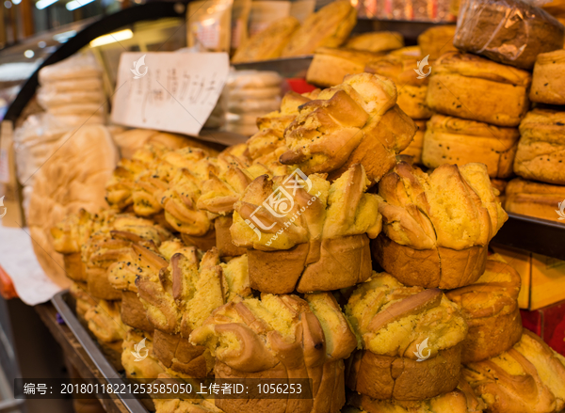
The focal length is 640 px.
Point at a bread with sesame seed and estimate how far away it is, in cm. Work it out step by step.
Position in the image: (478, 89)
Edges: (429, 79), (528, 101)
Span in pixels = √((528 − 429)² + (101 − 79)²) = 101 px
Actual span ≈ 11.2 cm
Distance = focal length × actual span ÷ span in pixels = 640 × 11.2 ÷ 101 = 71.0 cm
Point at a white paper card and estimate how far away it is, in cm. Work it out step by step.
Position in the image: (169, 89)
Edges: (113, 100), (227, 77)
Span in pixels = √((227 − 113)² + (100 − 77)²) = 116 px
Actual span ≈ 17.2 cm
Distance = focal length × actual span ÷ span in pixels = 640 × 17.2 ÷ 116 = 94.9 cm
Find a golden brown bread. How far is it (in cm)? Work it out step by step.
Position in the image: (69, 190)
Edges: (39, 262), (97, 124)
Span in pixels = √((97 − 39)² + (262 − 124)²) = 150 px
Actual span ≈ 23.4 cm
Distance = focal length × actual span ÷ span in pixels = 640 × 23.4 ÷ 150 = 99.8 cm
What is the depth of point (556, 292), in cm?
70.4
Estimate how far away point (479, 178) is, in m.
0.605
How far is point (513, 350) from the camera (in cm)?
64.5
